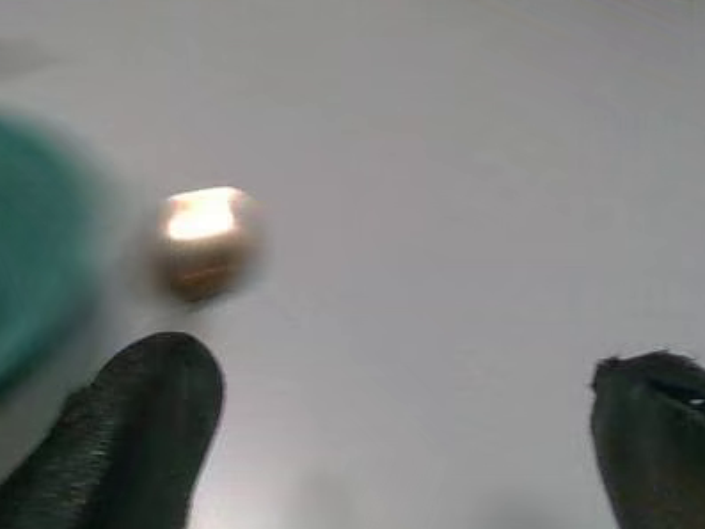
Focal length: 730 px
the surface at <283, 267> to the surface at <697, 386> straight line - 17 centimetres
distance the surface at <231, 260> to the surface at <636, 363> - 16 centimetres
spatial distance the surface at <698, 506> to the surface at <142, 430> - 6 centimetres
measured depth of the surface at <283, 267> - 24 centimetres
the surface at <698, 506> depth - 7 centimetres
